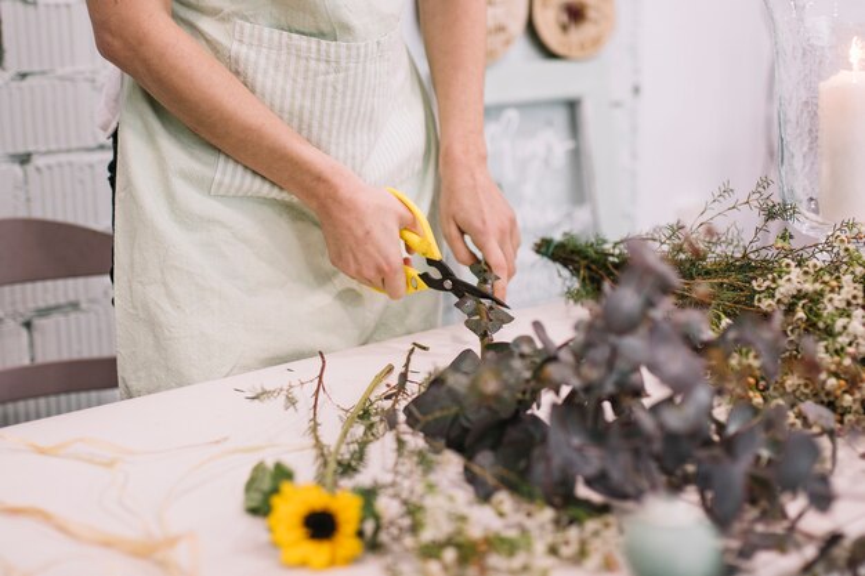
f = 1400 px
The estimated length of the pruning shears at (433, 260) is 0.17 m.
